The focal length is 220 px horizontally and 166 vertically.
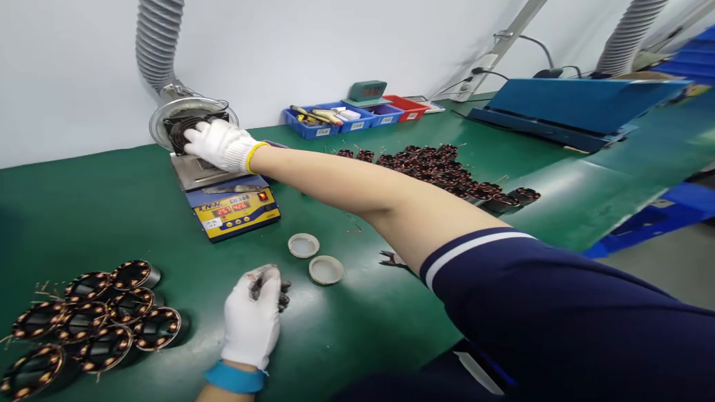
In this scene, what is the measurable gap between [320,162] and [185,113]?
32.2 cm

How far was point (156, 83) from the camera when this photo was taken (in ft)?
1.142

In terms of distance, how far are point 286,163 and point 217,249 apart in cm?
25.7

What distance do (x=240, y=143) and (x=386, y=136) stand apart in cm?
64.5

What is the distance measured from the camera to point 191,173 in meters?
0.316

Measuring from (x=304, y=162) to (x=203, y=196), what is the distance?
214mm

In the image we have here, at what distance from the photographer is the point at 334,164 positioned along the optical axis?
0.225 metres

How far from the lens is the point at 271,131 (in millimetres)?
690

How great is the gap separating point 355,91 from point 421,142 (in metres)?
0.345

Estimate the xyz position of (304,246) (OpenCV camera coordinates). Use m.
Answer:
(-0.091, 0.105, 0.369)

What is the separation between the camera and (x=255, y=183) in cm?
34.5

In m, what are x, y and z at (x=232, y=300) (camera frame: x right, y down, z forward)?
(-0.142, 0.156, 0.226)

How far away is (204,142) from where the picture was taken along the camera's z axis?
0.250 meters

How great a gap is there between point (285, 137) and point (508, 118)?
32.75 inches

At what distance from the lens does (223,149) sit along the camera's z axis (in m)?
0.252

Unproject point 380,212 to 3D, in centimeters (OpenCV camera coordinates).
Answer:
(1.8, 1.4, 22.3)

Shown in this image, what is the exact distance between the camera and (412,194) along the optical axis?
210 mm

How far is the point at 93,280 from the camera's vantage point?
0.205 meters
